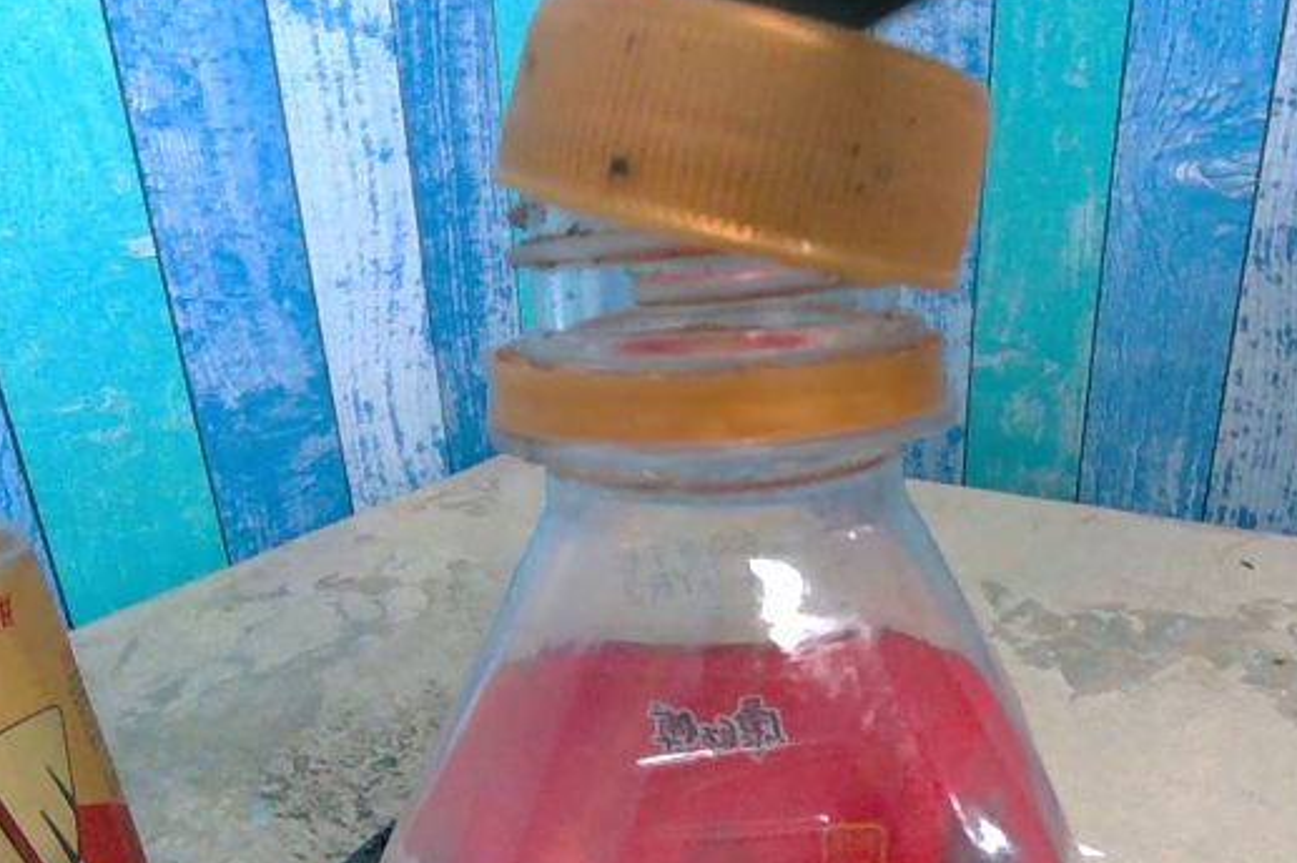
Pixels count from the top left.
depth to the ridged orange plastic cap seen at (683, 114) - 65 millimetres
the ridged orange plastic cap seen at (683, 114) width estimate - 15 millimetres
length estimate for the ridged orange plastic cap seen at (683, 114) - 36 millimetres
